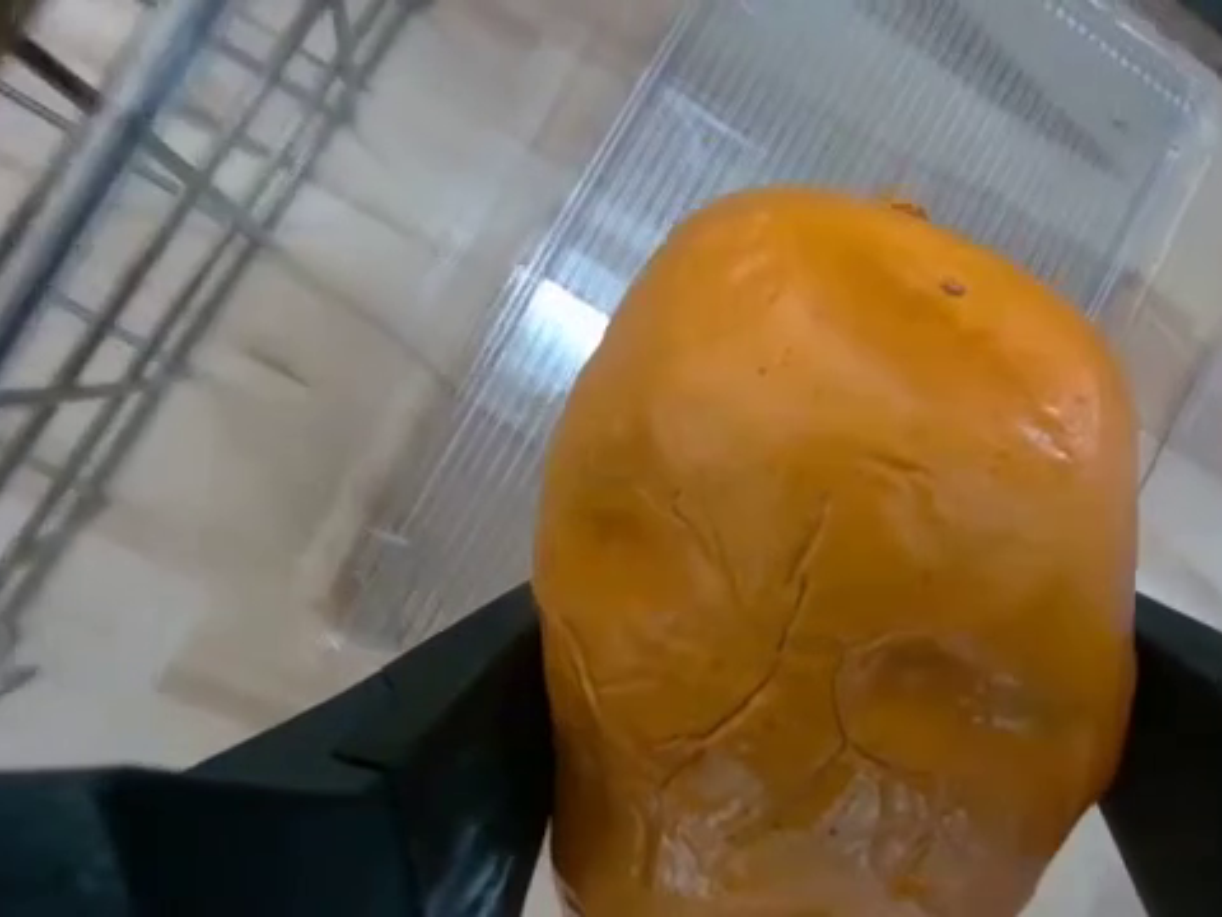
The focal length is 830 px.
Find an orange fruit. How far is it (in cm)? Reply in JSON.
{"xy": [836, 533], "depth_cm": 6.9}
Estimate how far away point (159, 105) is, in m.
0.158
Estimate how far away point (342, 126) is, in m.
0.165
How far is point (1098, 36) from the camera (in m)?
0.199
